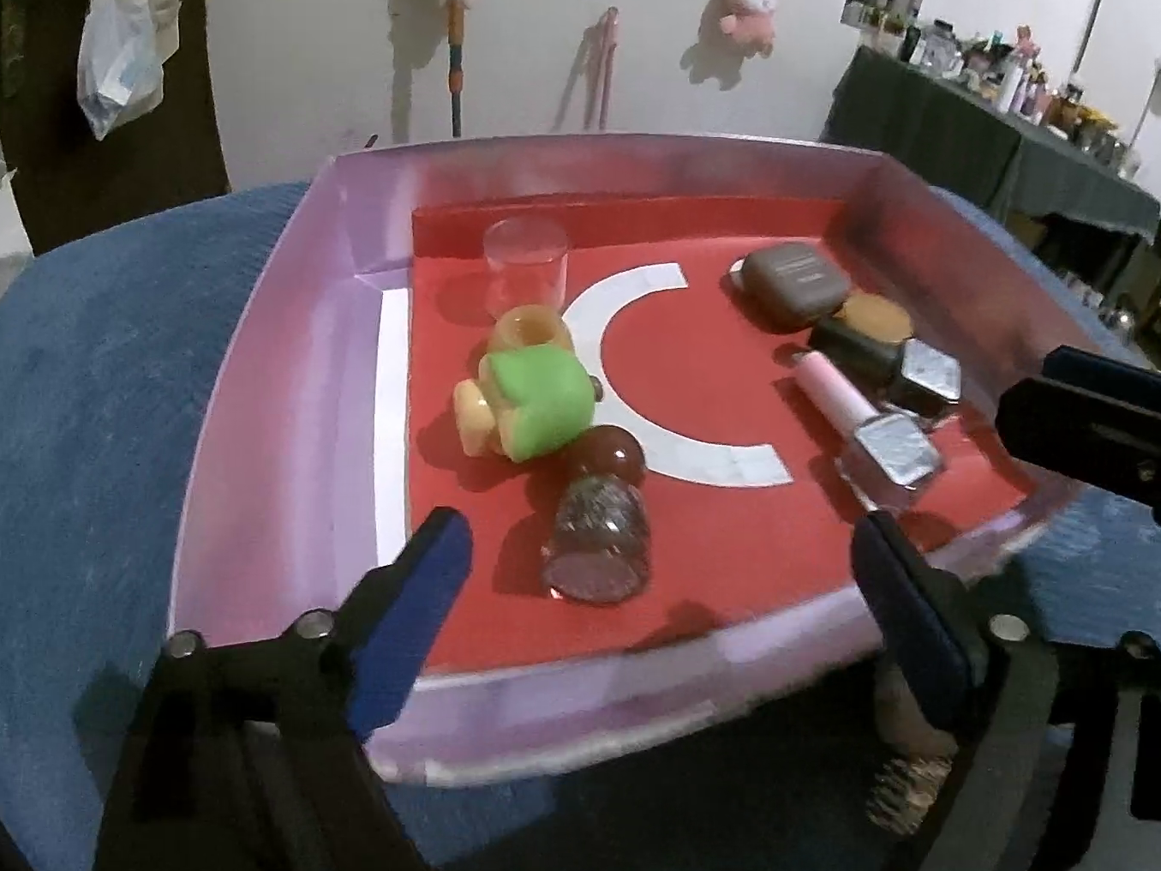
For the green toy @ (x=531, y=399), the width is 0.049 m.
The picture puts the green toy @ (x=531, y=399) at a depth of 0.161 m.
